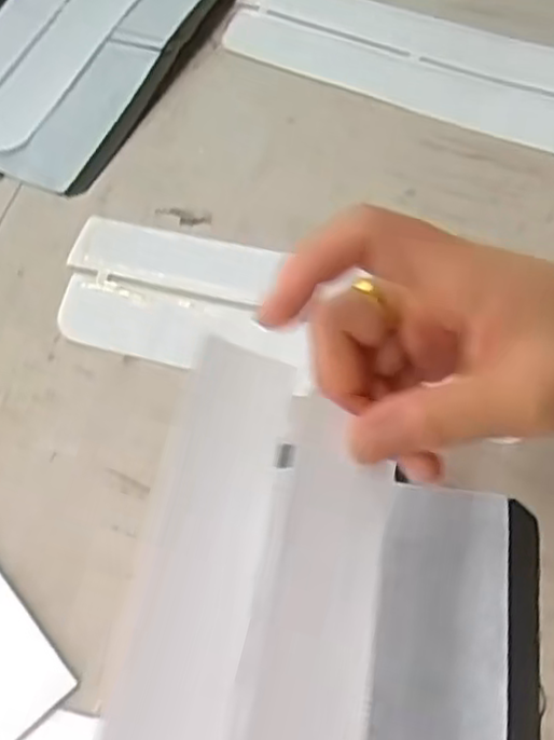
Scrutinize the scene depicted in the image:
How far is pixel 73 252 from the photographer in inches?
14.19

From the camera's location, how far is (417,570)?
0.907ft

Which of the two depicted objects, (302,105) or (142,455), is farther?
(302,105)

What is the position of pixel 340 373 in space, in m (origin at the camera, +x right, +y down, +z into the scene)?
(0.019, 0.001, 0.230)

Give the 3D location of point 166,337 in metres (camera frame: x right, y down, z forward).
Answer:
(-0.050, -0.015, 0.335)

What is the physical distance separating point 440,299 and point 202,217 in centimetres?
17.9

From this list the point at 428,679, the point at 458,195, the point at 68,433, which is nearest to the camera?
the point at 428,679

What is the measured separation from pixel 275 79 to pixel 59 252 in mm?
155

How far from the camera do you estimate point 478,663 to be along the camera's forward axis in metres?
0.259

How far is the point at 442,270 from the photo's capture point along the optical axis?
0.704 feet

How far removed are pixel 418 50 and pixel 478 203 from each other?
11.1cm

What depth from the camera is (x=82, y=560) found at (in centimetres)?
28.8

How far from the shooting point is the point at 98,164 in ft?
1.280

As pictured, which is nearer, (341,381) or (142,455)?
(341,381)

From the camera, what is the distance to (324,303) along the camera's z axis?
0.745ft

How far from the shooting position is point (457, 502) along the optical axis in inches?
11.30

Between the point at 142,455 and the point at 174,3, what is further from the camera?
the point at 174,3

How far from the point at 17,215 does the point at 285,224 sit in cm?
13.7

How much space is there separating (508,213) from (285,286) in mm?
183

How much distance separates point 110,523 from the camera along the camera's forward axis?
0.968ft

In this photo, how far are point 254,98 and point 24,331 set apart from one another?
0.178 metres

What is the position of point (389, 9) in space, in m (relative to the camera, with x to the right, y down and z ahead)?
(0.063, -0.203, 0.428)

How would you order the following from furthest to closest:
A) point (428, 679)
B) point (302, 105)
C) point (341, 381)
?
1. point (302, 105)
2. point (428, 679)
3. point (341, 381)
